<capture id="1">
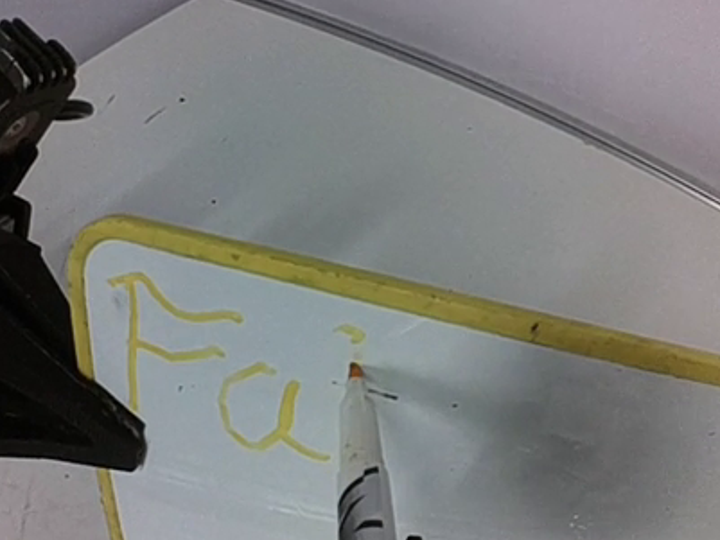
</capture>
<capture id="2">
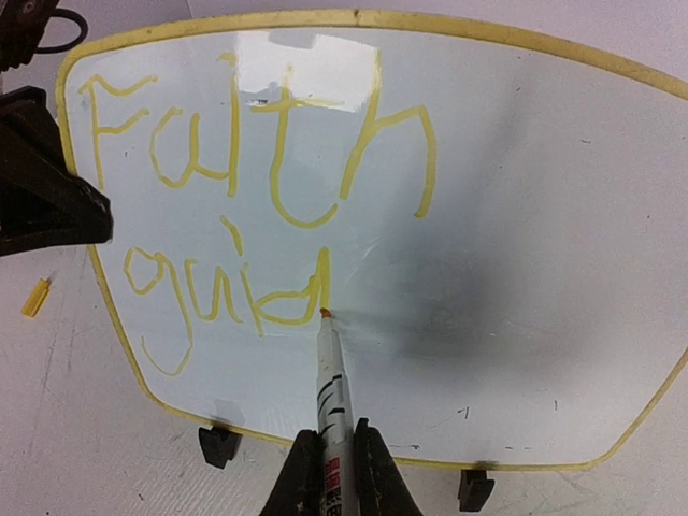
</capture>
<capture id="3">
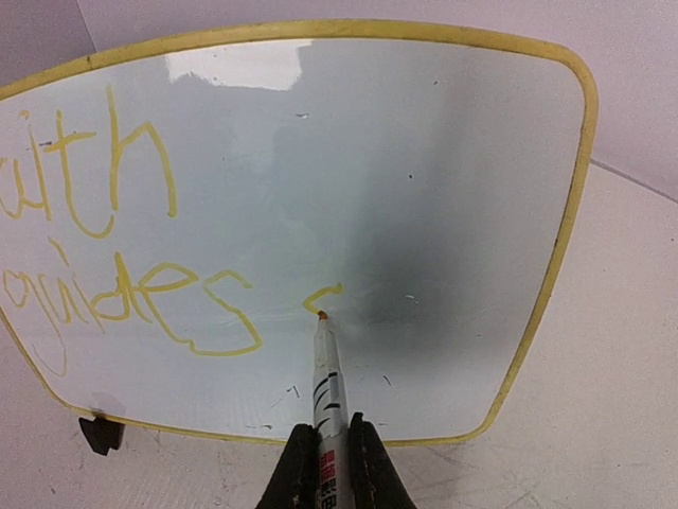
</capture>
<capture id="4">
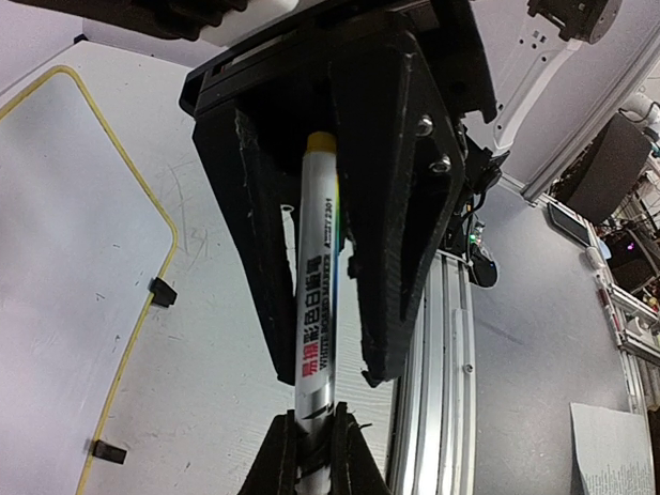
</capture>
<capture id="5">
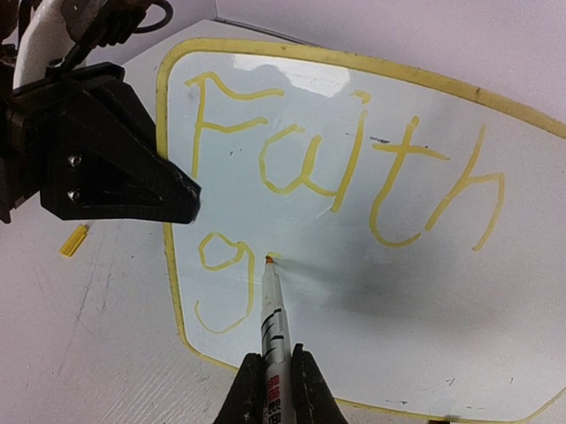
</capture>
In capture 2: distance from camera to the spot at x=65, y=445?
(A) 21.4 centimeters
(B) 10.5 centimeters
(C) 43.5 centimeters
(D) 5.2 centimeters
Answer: A
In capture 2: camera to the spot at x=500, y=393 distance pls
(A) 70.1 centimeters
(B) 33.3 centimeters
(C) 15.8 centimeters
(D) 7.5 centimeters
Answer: C
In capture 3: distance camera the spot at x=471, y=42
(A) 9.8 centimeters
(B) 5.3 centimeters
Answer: A
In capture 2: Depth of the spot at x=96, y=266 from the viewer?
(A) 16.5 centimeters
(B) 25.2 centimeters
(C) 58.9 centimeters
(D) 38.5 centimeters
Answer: A
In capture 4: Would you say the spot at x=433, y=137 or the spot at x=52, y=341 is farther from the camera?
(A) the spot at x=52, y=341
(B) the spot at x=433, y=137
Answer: A
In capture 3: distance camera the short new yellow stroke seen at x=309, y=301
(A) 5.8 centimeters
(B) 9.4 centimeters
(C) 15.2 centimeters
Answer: C
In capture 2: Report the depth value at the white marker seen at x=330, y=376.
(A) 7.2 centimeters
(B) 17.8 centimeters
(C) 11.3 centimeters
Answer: C
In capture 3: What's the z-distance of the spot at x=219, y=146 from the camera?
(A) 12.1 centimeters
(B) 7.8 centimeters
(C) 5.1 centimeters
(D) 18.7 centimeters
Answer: A
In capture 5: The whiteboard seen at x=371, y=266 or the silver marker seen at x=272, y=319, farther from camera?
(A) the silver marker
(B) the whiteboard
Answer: B
